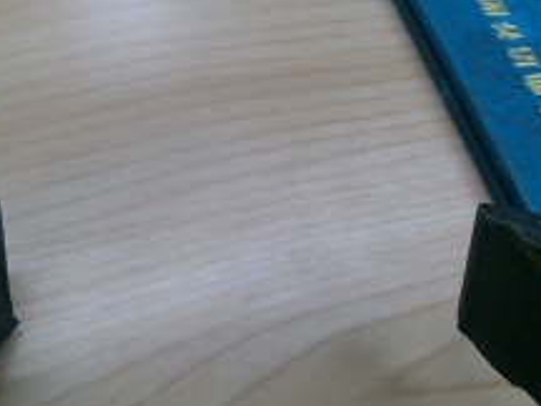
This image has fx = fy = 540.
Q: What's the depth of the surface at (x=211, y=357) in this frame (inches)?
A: 4.1
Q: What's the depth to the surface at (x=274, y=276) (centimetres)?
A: 11.6
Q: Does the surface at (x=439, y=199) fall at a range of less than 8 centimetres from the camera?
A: no
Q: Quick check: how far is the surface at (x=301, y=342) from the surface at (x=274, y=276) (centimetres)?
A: 1.4
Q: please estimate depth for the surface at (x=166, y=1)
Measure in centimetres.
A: 14.6
